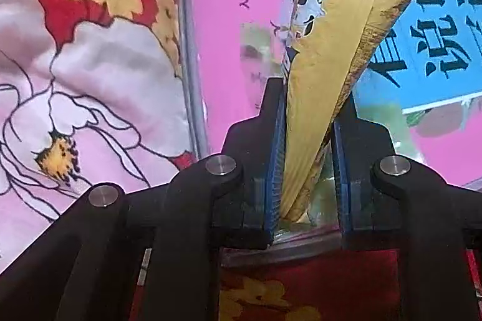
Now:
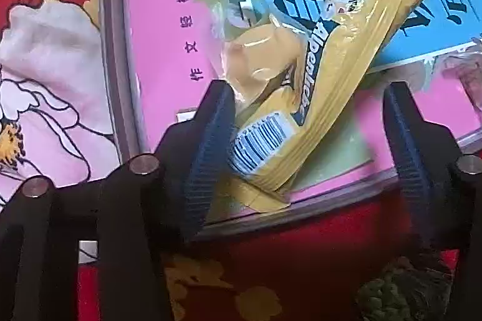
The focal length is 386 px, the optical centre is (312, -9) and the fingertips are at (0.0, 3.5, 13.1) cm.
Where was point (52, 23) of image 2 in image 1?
[121, 44]
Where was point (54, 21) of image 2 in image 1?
[123, 41]
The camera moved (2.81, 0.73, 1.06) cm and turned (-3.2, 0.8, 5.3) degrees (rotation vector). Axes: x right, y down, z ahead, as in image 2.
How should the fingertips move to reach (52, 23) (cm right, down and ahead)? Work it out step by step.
In image 1: (121, 44)
Lens distortion: too large to triangulate
Estimated depth ≈ 12.8 cm
Right of the camera ≈ -10.3 cm
Down from the camera ≈ 1.3 cm
From the fingertips = (right, down, depth) - fingertips = (-10.3, 1.3, 12.8) - (0.0, 3.5, 13.1) = (-10.3, -2.2, -0.3) cm
Would the fingertips close on that exact spot? no
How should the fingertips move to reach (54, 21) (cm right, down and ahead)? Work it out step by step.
In image 1: (123, 41)
Lens distortion: too large to triangulate
Estimated depth ≈ 12.9 cm
Right of the camera ≈ -10.3 cm
Down from the camera ≈ 1.2 cm
From the fingertips = (right, down, depth) - fingertips = (-10.3, 1.2, 12.9) - (0.0, 3.5, 13.1) = (-10.3, -2.3, -0.2) cm
Would the fingertips close on that exact spot? no
